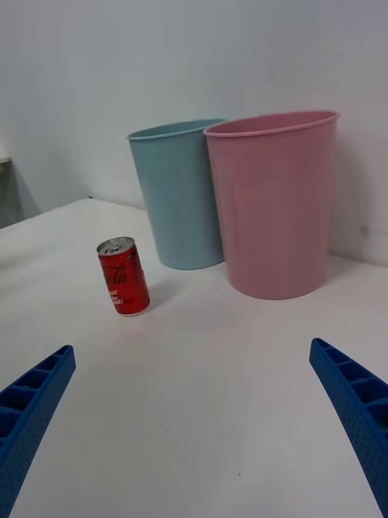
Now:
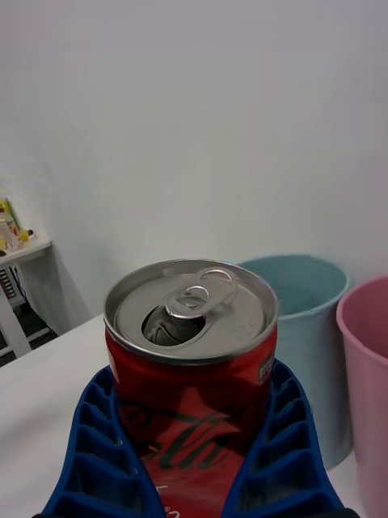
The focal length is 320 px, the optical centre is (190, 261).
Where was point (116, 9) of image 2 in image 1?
out of view
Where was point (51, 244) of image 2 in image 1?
[10, 161]
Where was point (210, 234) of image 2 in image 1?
[145, 119]
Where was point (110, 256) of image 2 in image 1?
[66, 161]
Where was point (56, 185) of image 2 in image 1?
[13, 93]
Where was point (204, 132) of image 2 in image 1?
[137, 21]
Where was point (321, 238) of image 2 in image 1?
[219, 107]
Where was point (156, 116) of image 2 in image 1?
[99, 8]
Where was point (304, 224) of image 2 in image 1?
[208, 97]
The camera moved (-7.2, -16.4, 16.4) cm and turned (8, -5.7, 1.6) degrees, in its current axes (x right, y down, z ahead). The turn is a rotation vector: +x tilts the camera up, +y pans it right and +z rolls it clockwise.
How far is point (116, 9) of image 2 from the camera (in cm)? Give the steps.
In image 1: out of view, so can't triangulate
Depth ≈ 54.8 cm
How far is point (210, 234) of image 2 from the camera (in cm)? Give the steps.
In image 1: (145, 119)
Lens distortion: small
Corrected for the turn = (145, 119) rotated by (-8, 5.7, -1.6) degrees = (175, 171)
Disparity in y = 171 - 234 = -63 px
Pixels from centre = 171 - 261 = -90 px
Depth = (focal length · move down - pixels from centre · move ahead) / disparity = (320 · (-16.4) - (-90) · 16.4) / (-63) = (-5248 - (-1476)) / (-63) = -3772 / (-63) = 59.9 cm
